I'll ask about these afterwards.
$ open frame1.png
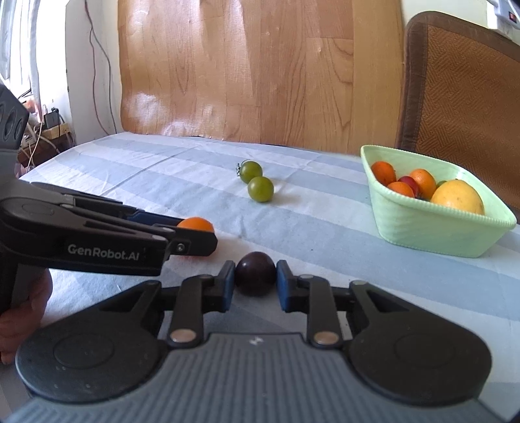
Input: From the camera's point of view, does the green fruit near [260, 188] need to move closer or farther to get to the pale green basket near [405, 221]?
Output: Closer.
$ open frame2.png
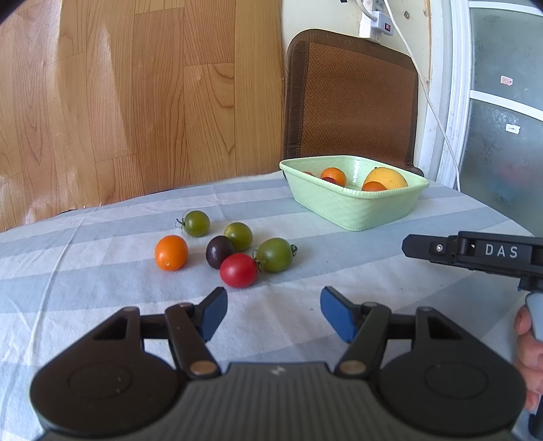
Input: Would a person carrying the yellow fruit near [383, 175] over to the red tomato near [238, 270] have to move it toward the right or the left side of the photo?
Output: Left.
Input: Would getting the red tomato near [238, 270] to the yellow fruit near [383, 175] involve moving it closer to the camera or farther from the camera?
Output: Farther.
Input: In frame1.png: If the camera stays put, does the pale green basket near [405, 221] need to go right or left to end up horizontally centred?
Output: Left.
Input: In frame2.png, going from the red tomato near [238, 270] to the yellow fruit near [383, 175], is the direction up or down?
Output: Up.
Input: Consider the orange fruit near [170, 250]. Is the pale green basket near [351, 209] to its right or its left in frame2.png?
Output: Right.
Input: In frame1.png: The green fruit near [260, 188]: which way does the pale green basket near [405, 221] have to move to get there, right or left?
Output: Left.
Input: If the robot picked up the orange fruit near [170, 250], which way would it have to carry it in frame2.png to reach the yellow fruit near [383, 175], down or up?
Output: Up.
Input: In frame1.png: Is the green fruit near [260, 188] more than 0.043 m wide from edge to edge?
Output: No.
